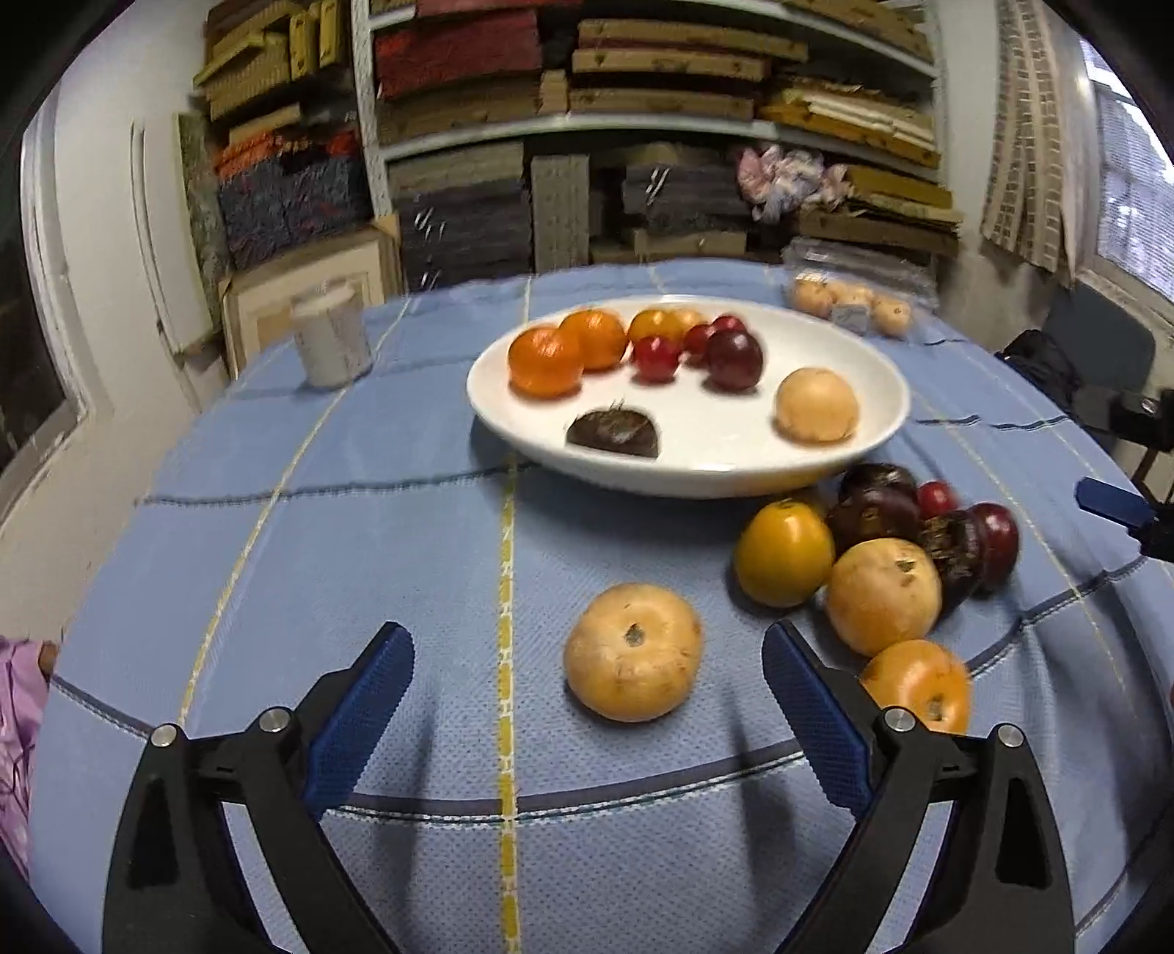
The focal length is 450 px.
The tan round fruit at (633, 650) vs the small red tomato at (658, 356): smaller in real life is the small red tomato.
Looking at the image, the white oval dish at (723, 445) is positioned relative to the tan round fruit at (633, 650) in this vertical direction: up.
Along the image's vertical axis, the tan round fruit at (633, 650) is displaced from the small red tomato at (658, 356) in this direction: down.
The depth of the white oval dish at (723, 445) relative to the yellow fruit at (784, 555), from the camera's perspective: farther.
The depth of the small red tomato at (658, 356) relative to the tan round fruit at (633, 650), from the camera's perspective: farther.
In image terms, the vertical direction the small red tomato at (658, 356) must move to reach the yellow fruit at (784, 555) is down.
